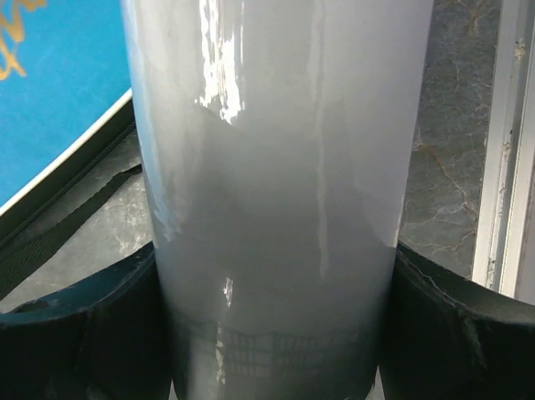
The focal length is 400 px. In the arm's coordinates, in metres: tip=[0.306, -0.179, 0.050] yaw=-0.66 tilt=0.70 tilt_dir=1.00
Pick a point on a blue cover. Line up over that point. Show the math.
Blue cover: at (12, 73)
Where the gripper would land: (276, 231)
Error right in the picture ~ -0.107 m
Error up in the picture ~ 0.059 m
Picture right, in the arm's axes = (cos(yaw), sin(yaw)) = (cos(-0.66), sin(-0.66)) = (0.790, -0.613)
Picture up, in the arm's axes = (-sin(yaw), cos(yaw)) = (0.613, 0.790)
Move = error right * picture right + error up * picture up = -0.107 * (0.790, -0.613) + 0.059 * (0.613, 0.790) = (-0.048, 0.112) m
Goal = tip + move = (0.306, -0.179) + (-0.048, 0.112) = (0.258, -0.067) m
Length of the move = sqrt((-0.048)**2 + 0.112**2) = 0.122 m
Lined up before the move (within 0.02 m)? 0.122 >= 0.02, so no
